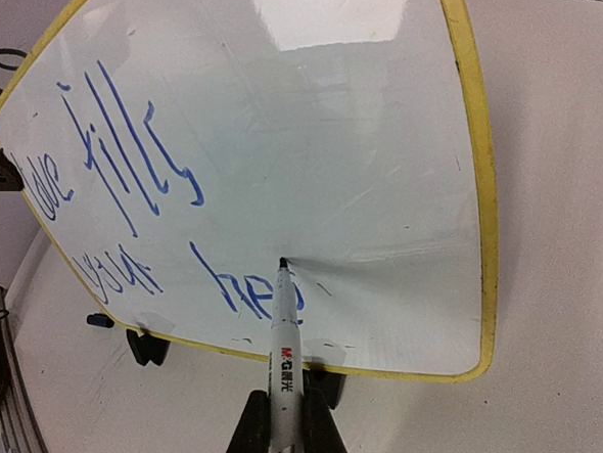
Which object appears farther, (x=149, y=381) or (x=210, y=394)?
(x=149, y=381)

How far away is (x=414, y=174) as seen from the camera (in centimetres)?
10.1

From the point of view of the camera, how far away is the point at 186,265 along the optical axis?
0.176 meters

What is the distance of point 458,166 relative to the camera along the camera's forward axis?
0.307 feet

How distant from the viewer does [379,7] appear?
76 millimetres

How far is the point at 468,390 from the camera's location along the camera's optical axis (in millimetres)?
159

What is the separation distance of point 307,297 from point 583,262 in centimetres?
15.6

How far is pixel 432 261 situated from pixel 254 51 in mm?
89

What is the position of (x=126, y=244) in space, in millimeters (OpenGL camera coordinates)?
(-104, -11, -191)

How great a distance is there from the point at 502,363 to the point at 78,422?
0.385 metres

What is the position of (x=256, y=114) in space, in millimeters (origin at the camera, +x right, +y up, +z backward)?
(-14, 36, -109)

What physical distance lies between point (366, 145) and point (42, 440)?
47.9 cm

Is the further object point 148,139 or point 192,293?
point 192,293

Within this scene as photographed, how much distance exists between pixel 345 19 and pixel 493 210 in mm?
69

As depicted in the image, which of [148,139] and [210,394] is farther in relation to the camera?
[210,394]

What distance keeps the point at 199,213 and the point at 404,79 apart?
100mm

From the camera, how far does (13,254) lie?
1.820 ft

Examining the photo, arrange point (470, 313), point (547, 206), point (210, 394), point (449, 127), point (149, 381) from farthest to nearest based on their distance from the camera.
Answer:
point (149, 381), point (210, 394), point (547, 206), point (470, 313), point (449, 127)

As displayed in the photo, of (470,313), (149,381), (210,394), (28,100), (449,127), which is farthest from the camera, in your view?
(149,381)

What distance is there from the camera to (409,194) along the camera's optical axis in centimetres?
10.5

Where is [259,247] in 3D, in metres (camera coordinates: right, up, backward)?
(-0.018, -0.009, -0.146)

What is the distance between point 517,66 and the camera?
226 mm

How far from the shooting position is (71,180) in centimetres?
17.7
